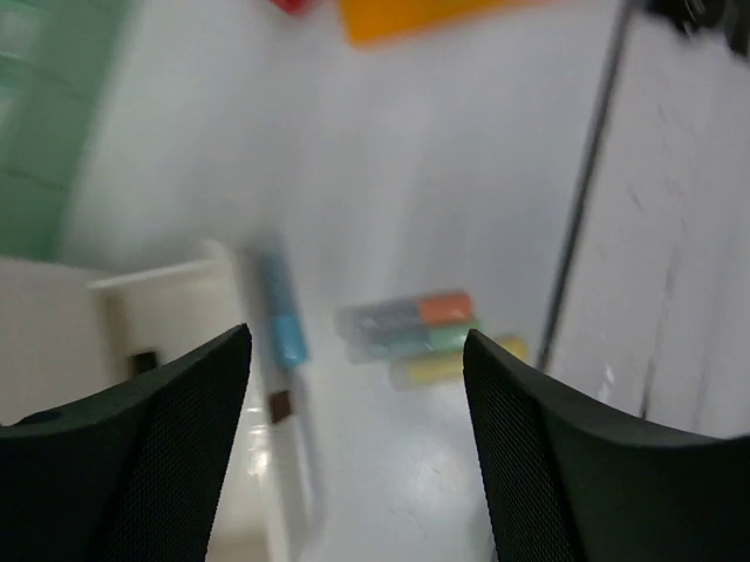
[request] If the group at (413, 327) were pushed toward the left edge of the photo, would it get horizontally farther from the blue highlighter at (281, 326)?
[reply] no
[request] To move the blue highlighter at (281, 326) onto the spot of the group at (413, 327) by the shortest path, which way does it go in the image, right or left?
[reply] right
